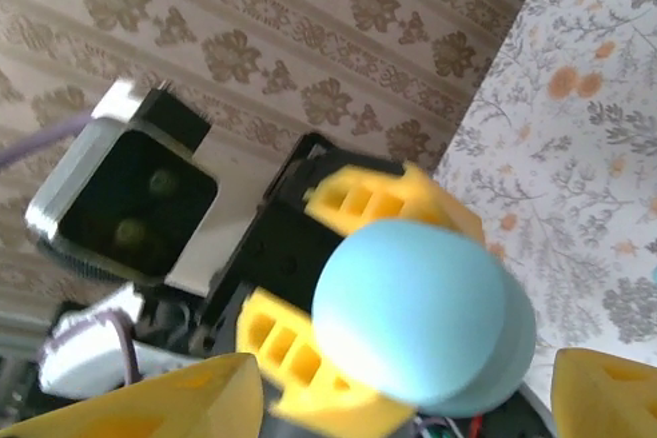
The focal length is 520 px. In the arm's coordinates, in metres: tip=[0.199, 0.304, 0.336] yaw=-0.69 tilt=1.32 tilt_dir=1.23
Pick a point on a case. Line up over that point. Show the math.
Case: pixel (417, 310)
Where the gripper would land: right of the image
Offset right in the image ≈ -0.010 m
Offset up in the image ≈ 0.019 m
Image right, in the arm's axes = (cos(yaw), sin(yaw)) = (cos(-0.69), sin(-0.69)) = (0.771, -0.637)
Image up, in the arm's axes = (-sin(yaw), cos(yaw)) = (0.637, 0.771)
Move = offset right × image right + offset up × image up = -0.010 × (0.771, -0.637) + 0.019 × (0.637, 0.771) = (0.004, 0.021) m
Target = tip + move = (0.199, 0.304) + (0.004, 0.021) = (0.203, 0.325) m
Distance to move = √(0.004² + 0.021²) = 0.021 m
Lined up before the move (within 0.02 m)? 0.021 ≥ 0.02, so no
